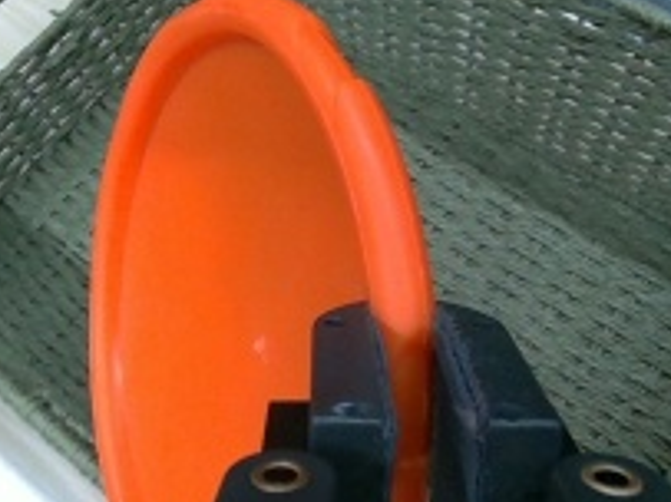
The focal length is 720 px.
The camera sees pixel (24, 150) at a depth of 407 mm.
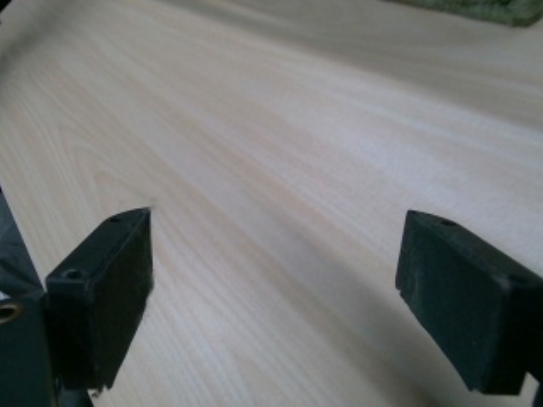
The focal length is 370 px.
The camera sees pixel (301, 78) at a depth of 202 mm.
